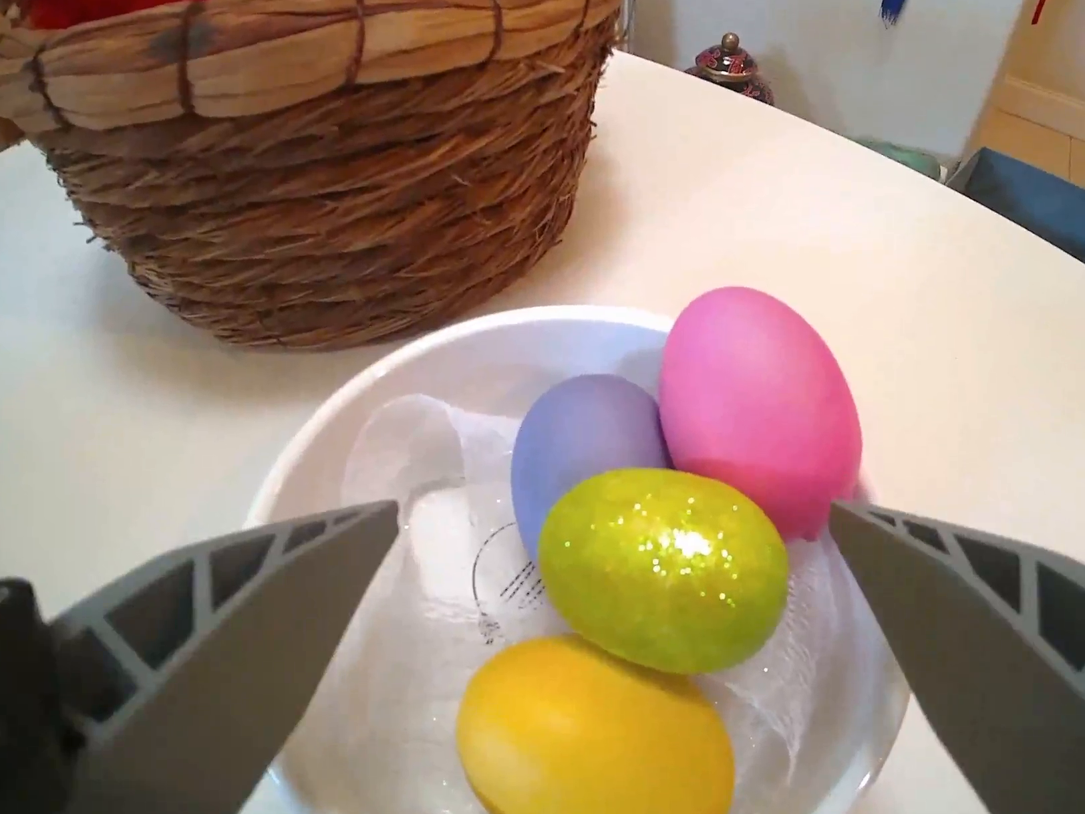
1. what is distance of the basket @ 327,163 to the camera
Roughly 17.6 cm.
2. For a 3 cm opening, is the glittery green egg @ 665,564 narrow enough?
No.
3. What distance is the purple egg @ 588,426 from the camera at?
Roughly 14.8 cm.
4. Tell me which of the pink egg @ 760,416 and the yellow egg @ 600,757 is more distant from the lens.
The pink egg.
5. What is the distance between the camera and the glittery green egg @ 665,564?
Roughly 10.1 cm.
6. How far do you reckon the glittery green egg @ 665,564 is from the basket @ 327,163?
Roughly 14.3 cm.
